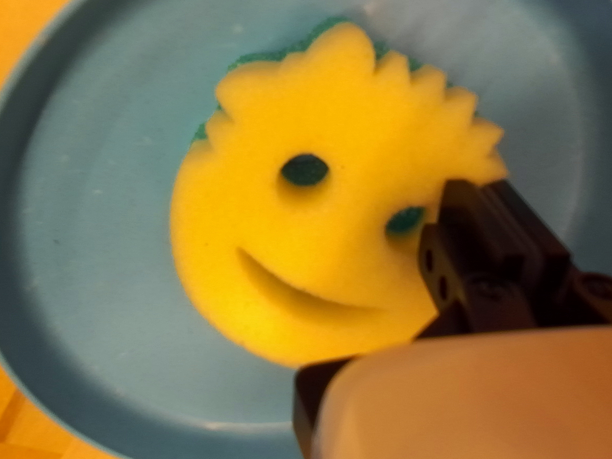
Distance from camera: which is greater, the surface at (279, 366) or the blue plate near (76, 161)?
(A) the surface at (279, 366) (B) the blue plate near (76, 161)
(A) the surface at (279, 366)
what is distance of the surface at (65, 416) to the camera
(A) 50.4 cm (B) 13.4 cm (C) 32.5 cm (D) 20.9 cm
(D) 20.9 cm
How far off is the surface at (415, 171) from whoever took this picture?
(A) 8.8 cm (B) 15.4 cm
(B) 15.4 cm
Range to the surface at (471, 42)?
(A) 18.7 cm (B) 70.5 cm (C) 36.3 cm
(A) 18.7 cm
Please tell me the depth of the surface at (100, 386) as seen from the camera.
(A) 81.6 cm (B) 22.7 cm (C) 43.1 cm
(B) 22.7 cm
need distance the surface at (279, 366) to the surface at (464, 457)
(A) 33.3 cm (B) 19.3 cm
(B) 19.3 cm
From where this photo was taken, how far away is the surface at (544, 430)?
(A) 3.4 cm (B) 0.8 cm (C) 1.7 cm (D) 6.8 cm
(D) 6.8 cm
